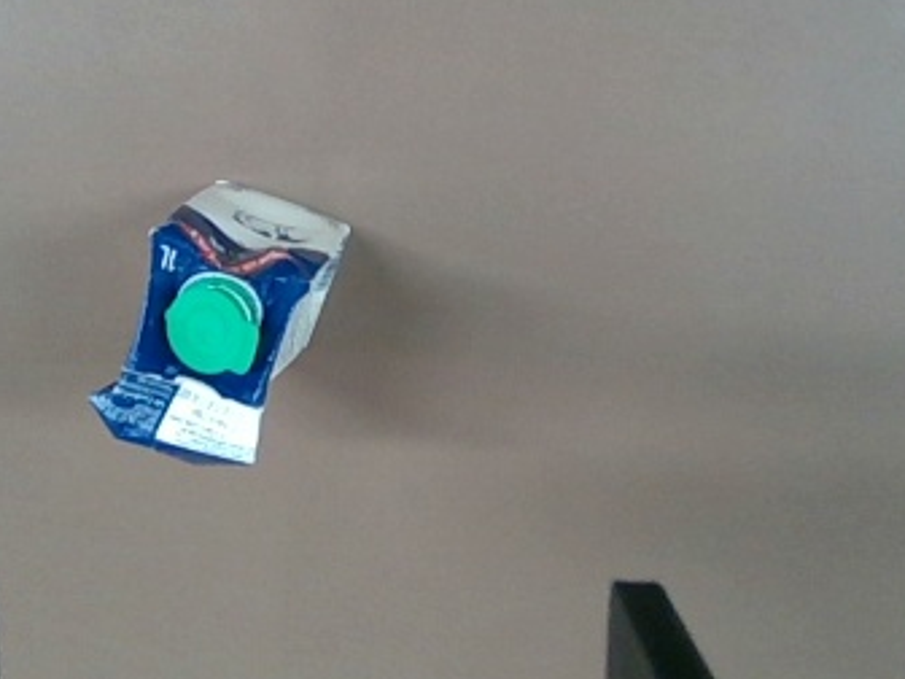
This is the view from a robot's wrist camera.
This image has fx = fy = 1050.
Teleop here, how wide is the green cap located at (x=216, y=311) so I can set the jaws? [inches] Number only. 1.3
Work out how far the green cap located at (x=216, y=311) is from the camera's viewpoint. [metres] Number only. 0.359
